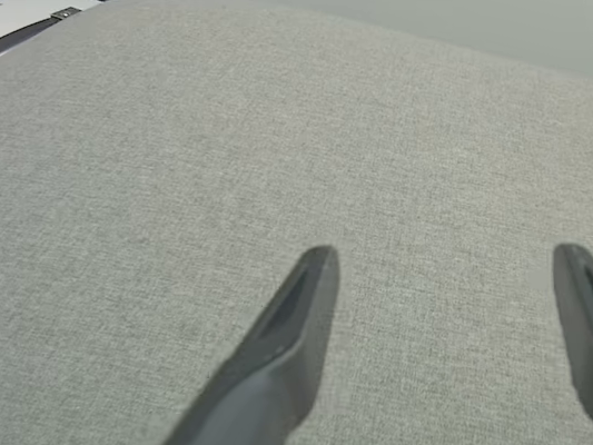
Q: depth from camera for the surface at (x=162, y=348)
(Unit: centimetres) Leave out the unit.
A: 22
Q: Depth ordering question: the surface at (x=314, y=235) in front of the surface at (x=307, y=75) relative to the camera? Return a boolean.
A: True
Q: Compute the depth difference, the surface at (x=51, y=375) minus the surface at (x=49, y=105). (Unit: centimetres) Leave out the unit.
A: -13
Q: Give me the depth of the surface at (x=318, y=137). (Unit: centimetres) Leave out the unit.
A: 32
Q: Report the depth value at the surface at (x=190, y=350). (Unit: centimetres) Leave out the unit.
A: 22
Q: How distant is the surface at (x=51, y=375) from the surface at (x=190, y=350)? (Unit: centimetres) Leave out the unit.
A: 5
